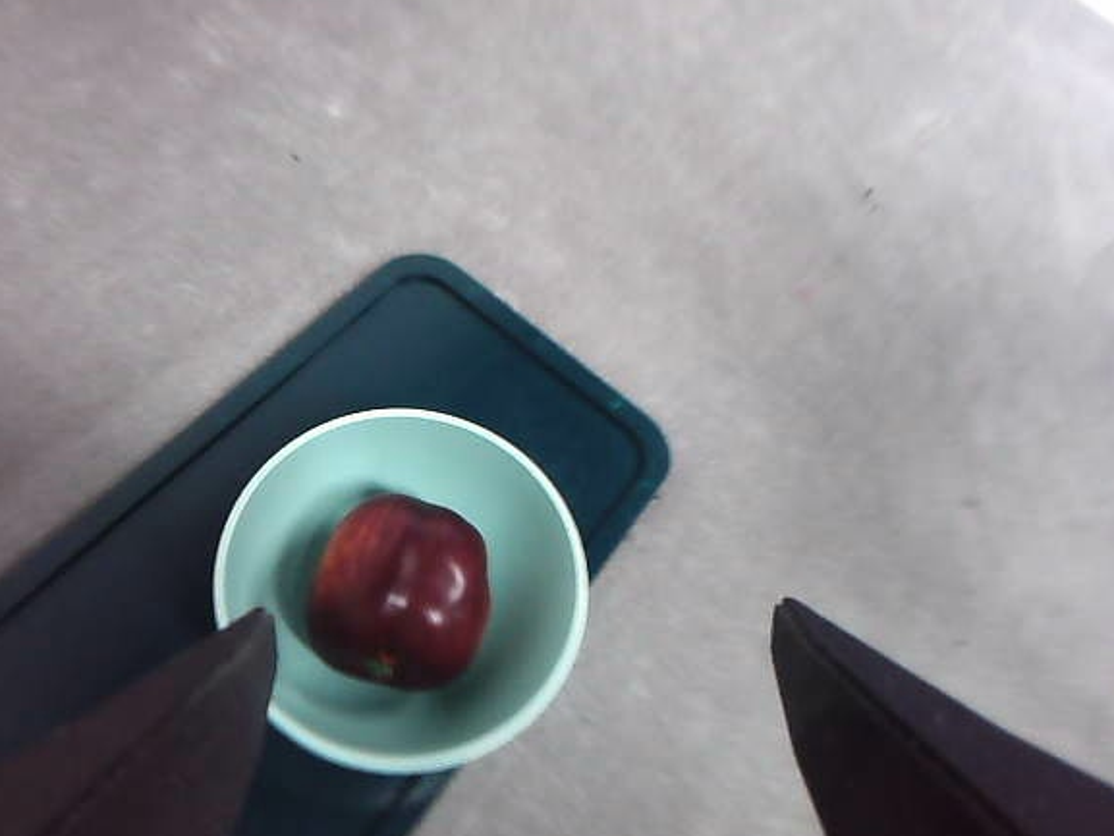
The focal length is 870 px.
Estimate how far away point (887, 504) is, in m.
0.424
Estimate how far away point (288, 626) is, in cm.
32.4
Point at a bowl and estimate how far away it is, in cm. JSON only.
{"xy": [433, 456], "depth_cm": 33.0}
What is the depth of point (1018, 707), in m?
0.390
